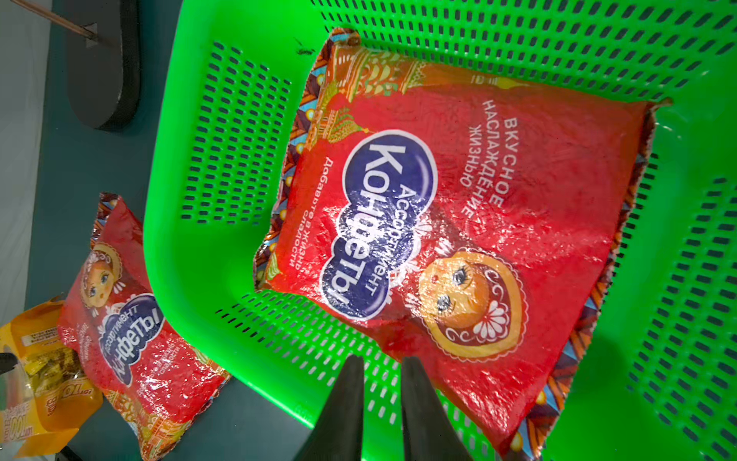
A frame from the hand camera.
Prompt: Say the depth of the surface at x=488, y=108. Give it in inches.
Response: It's about 6.7 inches away.

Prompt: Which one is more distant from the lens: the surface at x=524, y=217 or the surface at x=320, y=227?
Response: The surface at x=320, y=227 is farther.

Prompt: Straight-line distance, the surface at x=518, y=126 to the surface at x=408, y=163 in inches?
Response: About 2.8 inches.

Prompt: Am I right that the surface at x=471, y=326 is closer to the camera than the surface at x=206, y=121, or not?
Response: yes

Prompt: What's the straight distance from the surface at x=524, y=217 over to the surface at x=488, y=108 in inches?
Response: Just about 2.7 inches.

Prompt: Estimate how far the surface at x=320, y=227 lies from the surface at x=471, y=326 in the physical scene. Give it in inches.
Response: That's roughly 4.8 inches.

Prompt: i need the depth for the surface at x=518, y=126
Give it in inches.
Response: 6.4 inches or so.

